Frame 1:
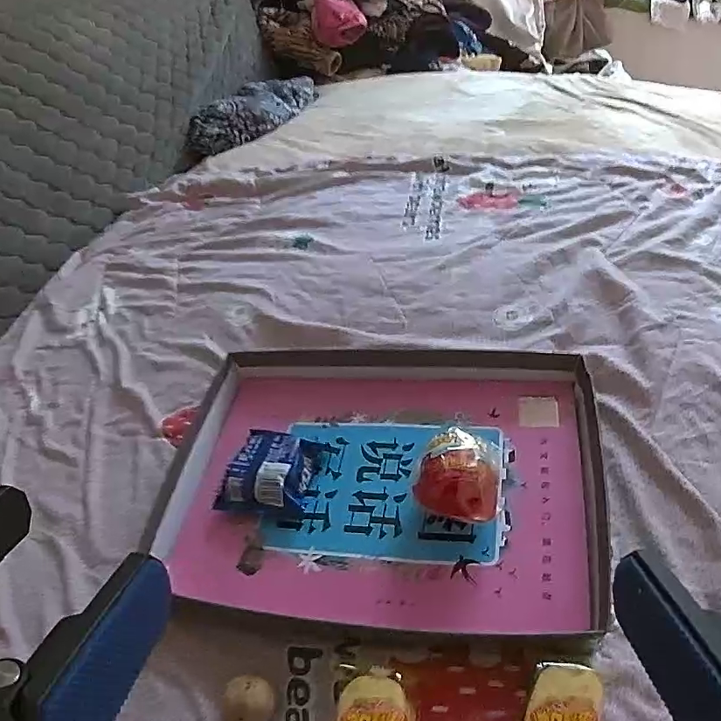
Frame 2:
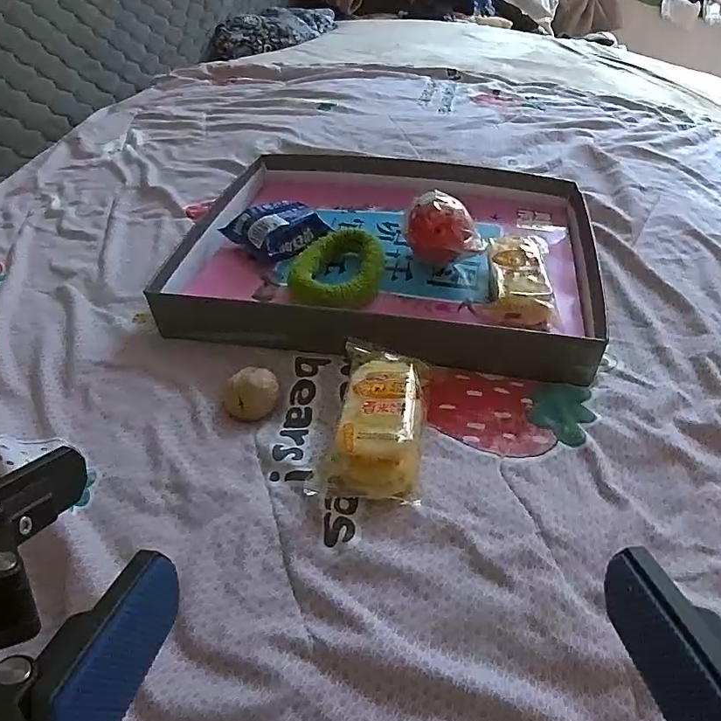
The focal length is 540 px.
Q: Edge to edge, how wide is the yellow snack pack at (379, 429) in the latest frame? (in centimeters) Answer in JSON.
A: {"answer_cm": 4.2}
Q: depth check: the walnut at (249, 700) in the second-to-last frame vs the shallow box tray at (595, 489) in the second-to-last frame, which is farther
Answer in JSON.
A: {"answer": "shallow box tray"}
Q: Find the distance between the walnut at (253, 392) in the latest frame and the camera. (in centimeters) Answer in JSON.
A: {"answer_cm": 29.3}
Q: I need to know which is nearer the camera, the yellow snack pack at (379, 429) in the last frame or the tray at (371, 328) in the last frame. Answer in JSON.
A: {"answer": "yellow snack pack"}
